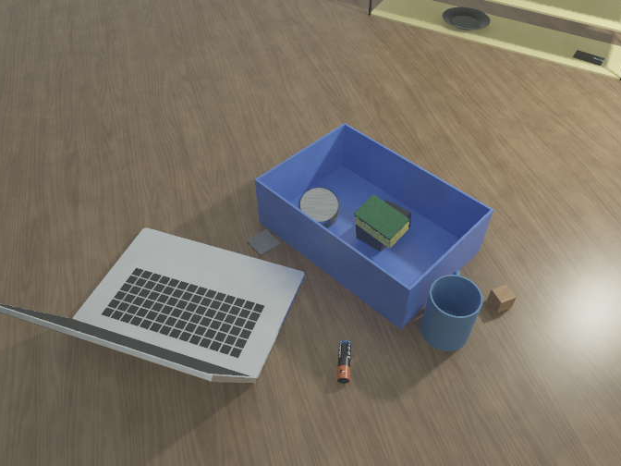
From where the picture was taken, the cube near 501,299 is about 0.948 meters away.
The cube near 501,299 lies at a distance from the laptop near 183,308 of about 0.575 meters.
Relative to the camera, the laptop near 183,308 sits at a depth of 0.967 meters.
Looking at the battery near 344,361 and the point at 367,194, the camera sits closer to the battery near 344,361.
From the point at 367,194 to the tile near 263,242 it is 0.263 meters.
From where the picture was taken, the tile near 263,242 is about 1.080 meters away.
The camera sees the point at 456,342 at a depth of 0.896 meters.
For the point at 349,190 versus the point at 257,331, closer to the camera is the point at 257,331.
